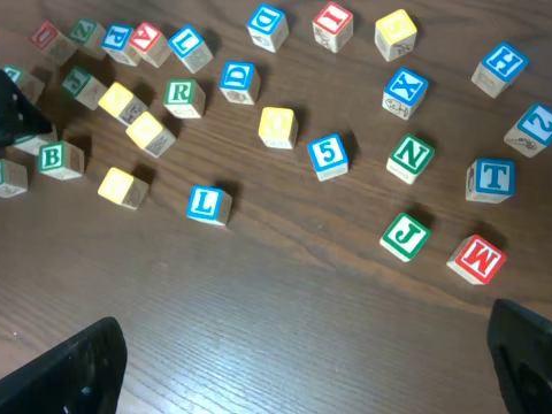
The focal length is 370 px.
If this photo were printed on thin paper and viewed through the back against a light, would the green-edged cube seen at column 405, row 237 appear to the right or left of the yellow cube seen at column 277, row 130?
left
If you stood in front of the camera facing into its lens, which hand would be on the side of the green-edged cube seen at column 405, row 237: left or right?
left
Consider two statements: the blue-framed cube seen at column 491, row 173 is to the right of the yellow cube seen at column 277, row 130, and the blue-framed cube seen at column 491, row 173 is to the left of the yellow cube seen at column 277, row 130. Which statement fails, the second claim or the first claim?
the second claim
In pixel coordinates with the origin at the top-left and y increasing downward, which has the larger y value: the green-edged cube seen at column 405, row 237 or the yellow cube seen at column 277, row 130?
the green-edged cube
